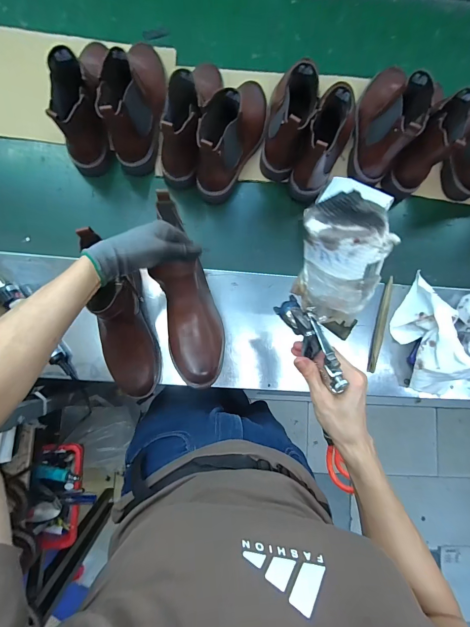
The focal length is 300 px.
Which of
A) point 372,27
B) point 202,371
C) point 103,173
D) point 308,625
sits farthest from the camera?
point 372,27

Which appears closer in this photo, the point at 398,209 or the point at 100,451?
the point at 398,209

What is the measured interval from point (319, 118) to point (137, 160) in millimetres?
366

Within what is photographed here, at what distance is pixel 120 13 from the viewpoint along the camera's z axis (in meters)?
0.706

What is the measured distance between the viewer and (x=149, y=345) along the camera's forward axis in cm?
53.5

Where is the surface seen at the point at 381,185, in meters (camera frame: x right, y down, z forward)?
(0.338, -0.295, 0.691)

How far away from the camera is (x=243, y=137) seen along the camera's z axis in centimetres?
58.2

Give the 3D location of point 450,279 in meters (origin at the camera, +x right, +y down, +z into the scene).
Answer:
(0.494, -0.077, 0.686)

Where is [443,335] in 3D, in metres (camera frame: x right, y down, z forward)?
(0.372, 0.040, 0.536)

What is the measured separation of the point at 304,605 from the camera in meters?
0.192

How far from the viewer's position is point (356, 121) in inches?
26.30

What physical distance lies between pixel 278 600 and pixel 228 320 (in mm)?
452

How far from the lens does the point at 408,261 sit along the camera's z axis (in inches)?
28.36

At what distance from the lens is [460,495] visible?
4.648ft

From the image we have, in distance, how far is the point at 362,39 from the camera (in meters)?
0.726

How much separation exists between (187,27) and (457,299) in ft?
2.891

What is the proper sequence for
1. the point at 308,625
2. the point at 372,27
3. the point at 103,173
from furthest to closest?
1. the point at 372,27
2. the point at 103,173
3. the point at 308,625

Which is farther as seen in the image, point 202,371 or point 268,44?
point 268,44

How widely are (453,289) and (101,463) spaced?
97.3cm

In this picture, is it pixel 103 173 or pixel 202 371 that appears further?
pixel 103 173

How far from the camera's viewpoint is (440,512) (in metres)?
1.418

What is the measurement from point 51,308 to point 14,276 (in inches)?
13.80

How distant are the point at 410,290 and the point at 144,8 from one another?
2.923 ft
